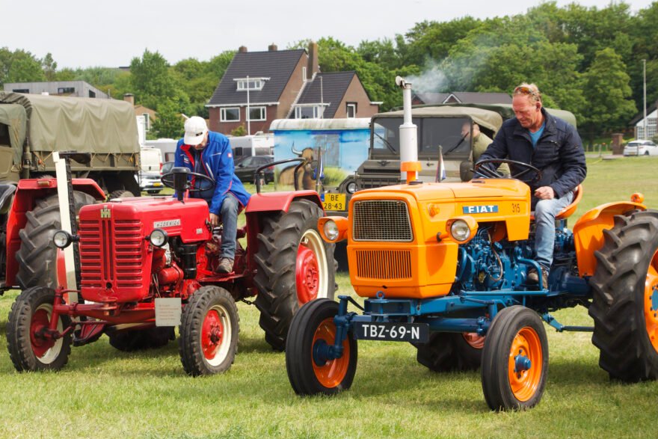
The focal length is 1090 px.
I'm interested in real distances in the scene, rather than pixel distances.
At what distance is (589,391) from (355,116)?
67.1 metres

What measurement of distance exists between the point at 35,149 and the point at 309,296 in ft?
28.9

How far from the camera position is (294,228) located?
894 centimetres

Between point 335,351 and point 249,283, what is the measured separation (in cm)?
222

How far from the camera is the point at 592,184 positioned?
3897 centimetres

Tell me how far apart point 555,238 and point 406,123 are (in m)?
2.82

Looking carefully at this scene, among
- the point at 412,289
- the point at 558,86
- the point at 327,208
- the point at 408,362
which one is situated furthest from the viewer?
the point at 558,86

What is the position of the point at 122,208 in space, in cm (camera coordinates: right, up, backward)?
(-152, 8, -802)

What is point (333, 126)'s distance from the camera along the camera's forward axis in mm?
23882

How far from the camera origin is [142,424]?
633cm

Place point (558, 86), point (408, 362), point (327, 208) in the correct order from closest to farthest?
point (408, 362) → point (327, 208) → point (558, 86)

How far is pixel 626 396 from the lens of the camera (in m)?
6.98

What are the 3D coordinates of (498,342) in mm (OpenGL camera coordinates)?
(981, -710, -6331)

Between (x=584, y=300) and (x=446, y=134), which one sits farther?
(x=446, y=134)

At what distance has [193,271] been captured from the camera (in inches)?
335

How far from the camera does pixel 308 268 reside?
924 centimetres

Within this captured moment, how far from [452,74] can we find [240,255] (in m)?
70.7

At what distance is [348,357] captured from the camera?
23.9 ft

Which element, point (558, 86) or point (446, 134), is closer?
point (446, 134)

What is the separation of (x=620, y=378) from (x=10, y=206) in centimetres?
602

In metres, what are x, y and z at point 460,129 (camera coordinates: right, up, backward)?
(1.94, 1.32, -16.13)

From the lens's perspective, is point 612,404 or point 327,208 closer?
point 612,404

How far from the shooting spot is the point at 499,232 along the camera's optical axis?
23.8 feet
